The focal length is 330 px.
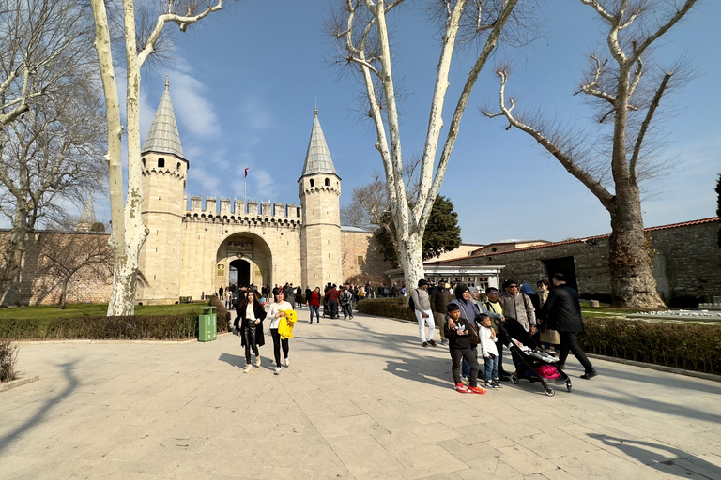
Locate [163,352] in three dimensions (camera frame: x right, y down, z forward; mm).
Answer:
(-4600, 2646, 7672)

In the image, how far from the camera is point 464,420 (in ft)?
11.5

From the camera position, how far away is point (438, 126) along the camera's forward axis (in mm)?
10219

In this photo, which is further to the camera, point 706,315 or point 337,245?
point 337,245

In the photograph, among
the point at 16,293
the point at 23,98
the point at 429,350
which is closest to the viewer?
the point at 429,350

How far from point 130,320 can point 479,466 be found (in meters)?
10.2

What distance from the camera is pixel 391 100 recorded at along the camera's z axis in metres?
10.8

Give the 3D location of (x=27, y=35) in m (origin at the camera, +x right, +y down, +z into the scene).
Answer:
(-13.15, -8.11, 12.96)

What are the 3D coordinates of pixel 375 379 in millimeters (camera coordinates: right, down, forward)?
(230, 2208, 5195)

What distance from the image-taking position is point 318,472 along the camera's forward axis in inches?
99.7

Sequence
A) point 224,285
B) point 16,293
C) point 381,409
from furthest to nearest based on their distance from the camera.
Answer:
point 224,285 → point 16,293 → point 381,409

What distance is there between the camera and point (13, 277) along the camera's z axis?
19875 mm

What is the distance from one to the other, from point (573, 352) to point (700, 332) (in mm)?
2232

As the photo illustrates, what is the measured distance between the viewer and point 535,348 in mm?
4840

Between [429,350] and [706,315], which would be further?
[706,315]

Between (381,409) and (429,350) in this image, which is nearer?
(381,409)

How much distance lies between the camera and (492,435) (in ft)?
10.2

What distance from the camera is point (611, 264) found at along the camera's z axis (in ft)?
45.5

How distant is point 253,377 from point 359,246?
28.7m

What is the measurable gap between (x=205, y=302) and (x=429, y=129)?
20759mm

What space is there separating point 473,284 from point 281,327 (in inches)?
687

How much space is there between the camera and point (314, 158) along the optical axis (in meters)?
30.1

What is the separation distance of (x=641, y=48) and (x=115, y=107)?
694 inches
